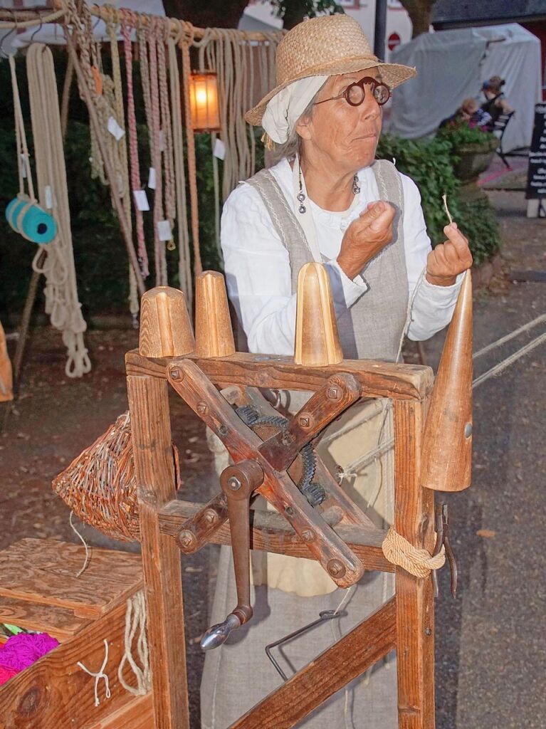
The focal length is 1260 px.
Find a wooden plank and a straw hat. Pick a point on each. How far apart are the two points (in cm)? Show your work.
Wooden plank: at (298, 374), depth ~ 190.4 cm
Straw hat: at (327, 56), depth ~ 235.2 cm
Difference across the image ~ 59.2 cm
Depth difference = 235.2 - 190.4 = 44.8 cm
Distance = sqrt(difference across the image**2 + depth difference**2) = sqrt(59.2**2 + 44.8**2) = 74.2 cm
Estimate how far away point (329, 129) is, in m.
2.379
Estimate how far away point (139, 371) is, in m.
2.030
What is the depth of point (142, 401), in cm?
203.6
